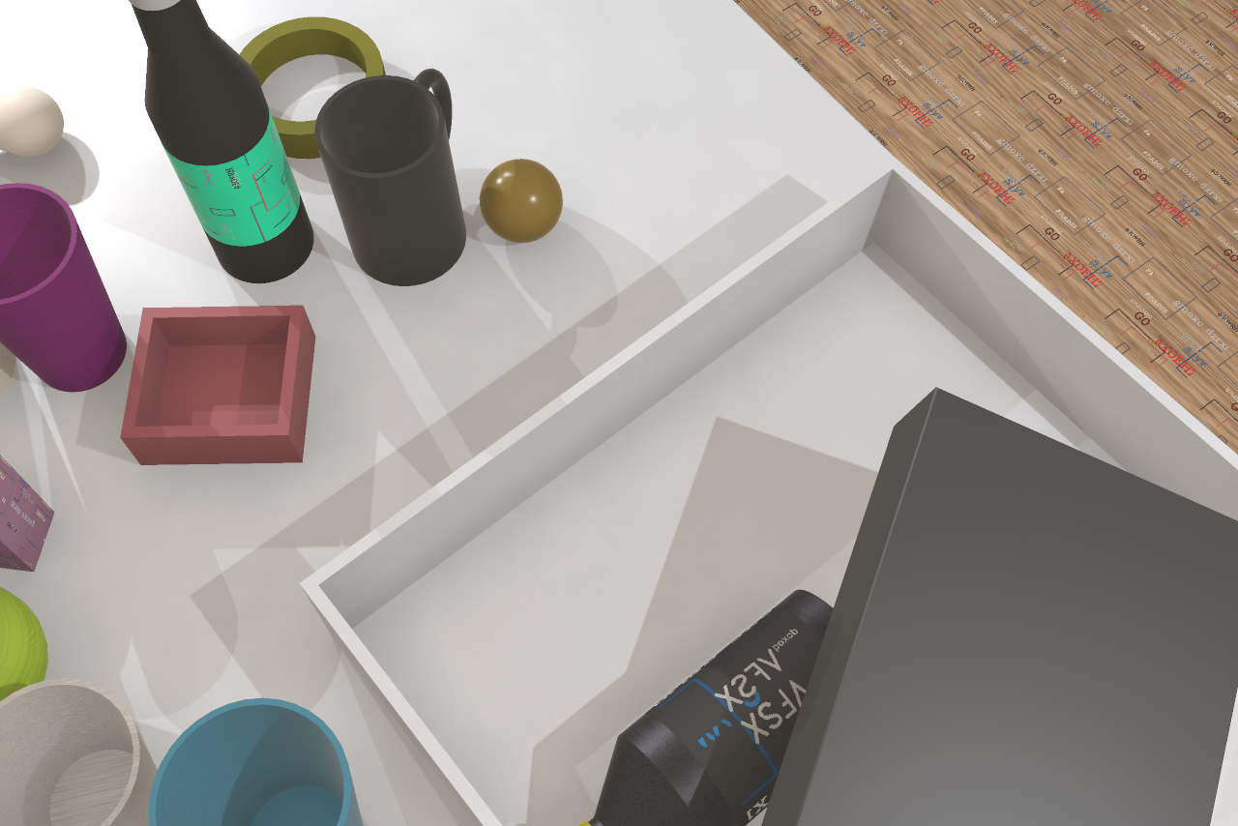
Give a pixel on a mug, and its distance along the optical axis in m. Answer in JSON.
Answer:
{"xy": [404, 203], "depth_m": 0.769}

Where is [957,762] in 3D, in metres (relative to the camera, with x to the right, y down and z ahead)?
(0.143, 0.148, 0.589)

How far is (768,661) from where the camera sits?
655 millimetres

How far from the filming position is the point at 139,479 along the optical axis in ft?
2.57

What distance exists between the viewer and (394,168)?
846 mm

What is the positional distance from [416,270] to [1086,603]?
1.385 ft

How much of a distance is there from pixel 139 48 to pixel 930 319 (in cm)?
54.9

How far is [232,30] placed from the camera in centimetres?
93.6

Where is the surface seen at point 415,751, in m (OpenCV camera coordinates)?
(-0.104, 0.172, 0.710)

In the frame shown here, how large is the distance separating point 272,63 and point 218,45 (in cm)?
21.5

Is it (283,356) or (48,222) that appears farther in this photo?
(283,356)

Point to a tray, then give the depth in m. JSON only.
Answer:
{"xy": [220, 385], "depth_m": 0.807}

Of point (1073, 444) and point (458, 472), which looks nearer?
point (458, 472)

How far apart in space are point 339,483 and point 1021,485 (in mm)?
369

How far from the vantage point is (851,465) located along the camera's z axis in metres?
0.78

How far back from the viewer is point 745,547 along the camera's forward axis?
0.76 meters

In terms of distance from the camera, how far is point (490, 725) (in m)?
0.71

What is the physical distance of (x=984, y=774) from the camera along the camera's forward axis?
0.59 m

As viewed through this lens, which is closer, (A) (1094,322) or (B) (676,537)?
(B) (676,537)
